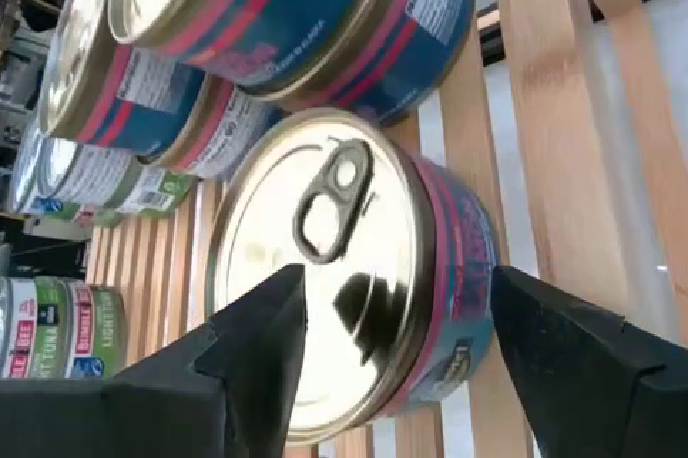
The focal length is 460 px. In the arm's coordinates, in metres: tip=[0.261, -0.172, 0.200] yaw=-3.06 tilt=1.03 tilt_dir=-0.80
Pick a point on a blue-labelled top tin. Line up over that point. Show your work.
Blue-labelled top tin: pixel (235, 9)
Going straight down, the gripper lands at: (402, 281)
Error right in the picture ≈ -0.018 m
Error up in the picture ≈ 0.069 m
Picture right, in the arm's axes = (cos(yaw), sin(yaw)) = (cos(-3.06), sin(-3.06)) = (-0.997, -0.082)
Picture up, in the arm's axes = (-sin(yaw), cos(yaw)) = (0.082, -0.997)
Move = error right × picture right + error up × picture up = -0.018 × (-0.997, -0.082) + 0.069 × (0.082, -0.997) = (0.024, -0.067) m
Target = tip + move = (0.261, -0.172) + (0.024, -0.067) = (0.285, -0.239) m
Length of the move = √(0.024² + (-0.067)²) = 0.071 m
Lined up already (within 0.02 m)? 0.071 ≥ 0.02, so no
